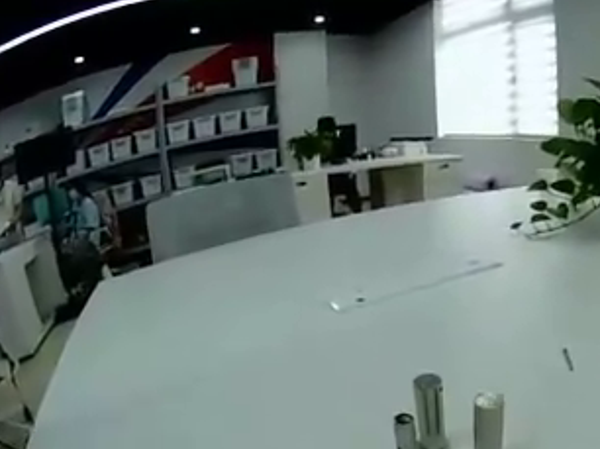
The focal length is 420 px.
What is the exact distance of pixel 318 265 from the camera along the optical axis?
2.543 ft

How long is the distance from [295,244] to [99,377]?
56.6 centimetres

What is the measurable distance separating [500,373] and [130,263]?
4785 mm

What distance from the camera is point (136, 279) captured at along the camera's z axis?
3.133ft

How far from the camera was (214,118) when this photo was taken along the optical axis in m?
5.189

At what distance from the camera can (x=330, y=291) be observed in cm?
63.3

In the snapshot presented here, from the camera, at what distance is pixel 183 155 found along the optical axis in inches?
205.72

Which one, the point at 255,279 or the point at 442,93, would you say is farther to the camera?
the point at 442,93

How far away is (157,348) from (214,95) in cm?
512.7

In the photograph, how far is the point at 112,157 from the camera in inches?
194.48

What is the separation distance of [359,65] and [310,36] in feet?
2.812

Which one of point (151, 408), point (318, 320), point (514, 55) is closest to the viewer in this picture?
point (151, 408)

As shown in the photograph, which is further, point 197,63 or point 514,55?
point 197,63

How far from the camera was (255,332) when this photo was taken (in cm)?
53.8

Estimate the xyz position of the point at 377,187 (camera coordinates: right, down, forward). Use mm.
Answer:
(765, -378, 4145)

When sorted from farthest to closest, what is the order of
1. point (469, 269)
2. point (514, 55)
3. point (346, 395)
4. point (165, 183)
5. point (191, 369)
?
point (165, 183) > point (514, 55) > point (469, 269) > point (191, 369) > point (346, 395)

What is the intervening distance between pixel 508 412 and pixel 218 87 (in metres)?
5.436

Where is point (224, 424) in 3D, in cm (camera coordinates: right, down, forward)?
(-8.0, 17.6, 35.1)

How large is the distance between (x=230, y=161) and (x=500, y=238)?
15.841ft

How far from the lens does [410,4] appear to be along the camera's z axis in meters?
4.610

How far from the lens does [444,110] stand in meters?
4.259

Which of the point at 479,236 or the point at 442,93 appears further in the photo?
the point at 442,93

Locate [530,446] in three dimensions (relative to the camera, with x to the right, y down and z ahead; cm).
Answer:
(16.2, 16.0, 23.6)
